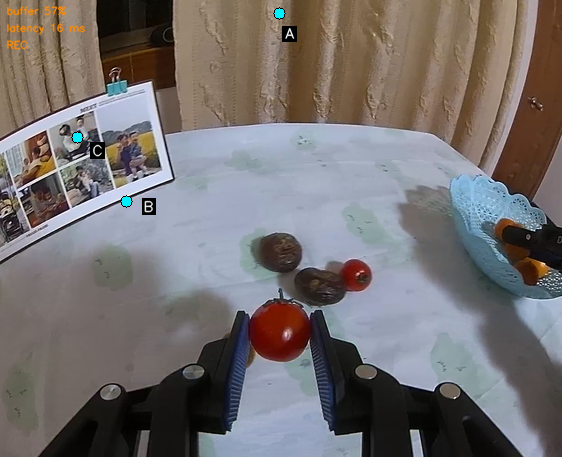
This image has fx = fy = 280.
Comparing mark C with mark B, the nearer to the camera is mark C.
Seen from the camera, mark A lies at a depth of 0.45 m.
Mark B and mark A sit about 0.47 m from each other.
